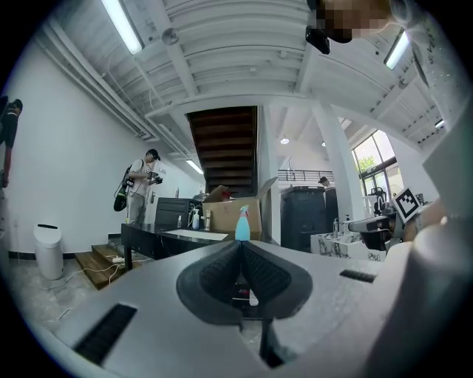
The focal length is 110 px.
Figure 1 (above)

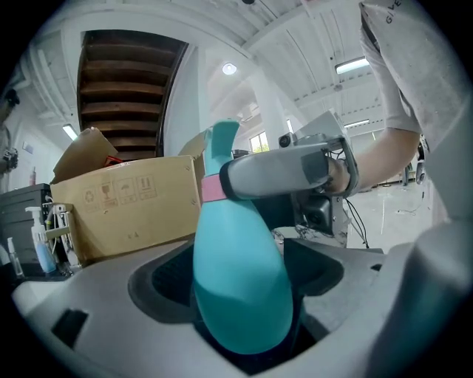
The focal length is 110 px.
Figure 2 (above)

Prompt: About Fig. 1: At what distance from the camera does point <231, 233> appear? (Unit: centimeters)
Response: 84.4

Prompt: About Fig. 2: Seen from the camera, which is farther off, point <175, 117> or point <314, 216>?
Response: point <175, 117>

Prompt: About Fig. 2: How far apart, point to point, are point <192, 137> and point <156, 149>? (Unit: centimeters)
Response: 136.6

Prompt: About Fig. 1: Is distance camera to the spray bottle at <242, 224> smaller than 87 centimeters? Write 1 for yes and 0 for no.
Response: 1

